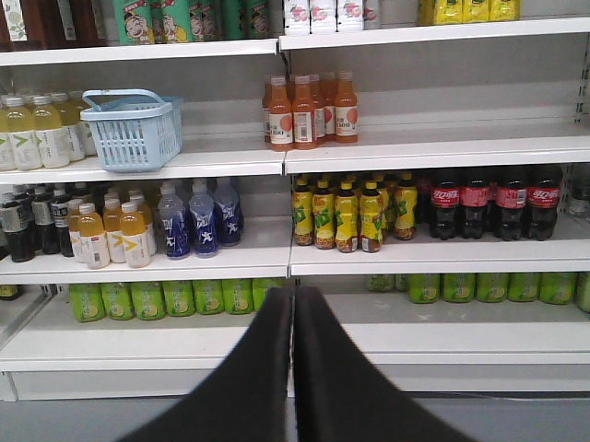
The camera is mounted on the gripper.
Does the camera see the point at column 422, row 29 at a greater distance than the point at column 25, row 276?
No.
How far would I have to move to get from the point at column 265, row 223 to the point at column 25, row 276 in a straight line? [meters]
I'd say 0.70 meters.
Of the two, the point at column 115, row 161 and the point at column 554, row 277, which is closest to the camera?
The point at column 115, row 161 is closest.
